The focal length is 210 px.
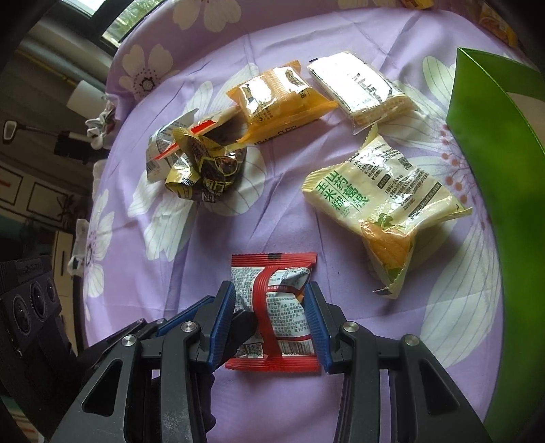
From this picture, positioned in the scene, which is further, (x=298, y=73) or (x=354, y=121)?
(x=298, y=73)

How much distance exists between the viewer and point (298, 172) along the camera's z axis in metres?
0.151

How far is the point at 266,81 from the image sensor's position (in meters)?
0.155

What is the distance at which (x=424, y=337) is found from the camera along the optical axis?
8.7 centimetres

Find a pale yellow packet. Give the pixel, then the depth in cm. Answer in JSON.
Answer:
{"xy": [385, 201], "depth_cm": 9.7}

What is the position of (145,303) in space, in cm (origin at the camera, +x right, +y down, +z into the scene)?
(-14.0, 7.9, 19.6)

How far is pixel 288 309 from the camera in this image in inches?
4.57

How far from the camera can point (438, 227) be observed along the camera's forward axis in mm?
100

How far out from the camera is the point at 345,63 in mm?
140

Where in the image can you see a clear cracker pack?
[361, 89]

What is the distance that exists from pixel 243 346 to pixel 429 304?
12.1 cm

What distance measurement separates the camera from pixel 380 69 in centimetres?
13.9

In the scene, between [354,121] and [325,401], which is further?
[354,121]

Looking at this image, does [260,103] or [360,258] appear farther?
[260,103]

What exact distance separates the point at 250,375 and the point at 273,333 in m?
0.045

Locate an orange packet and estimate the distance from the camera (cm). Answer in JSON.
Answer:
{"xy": [276, 99], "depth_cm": 14.3}

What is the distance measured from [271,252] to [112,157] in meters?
0.459

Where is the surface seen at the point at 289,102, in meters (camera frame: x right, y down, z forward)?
(0.014, -0.102, 0.140)

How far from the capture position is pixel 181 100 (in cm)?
27.5

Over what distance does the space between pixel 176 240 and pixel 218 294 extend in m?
0.113

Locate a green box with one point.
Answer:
(494, 170)

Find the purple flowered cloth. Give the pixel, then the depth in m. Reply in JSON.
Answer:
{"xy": [211, 245], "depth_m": 0.173}
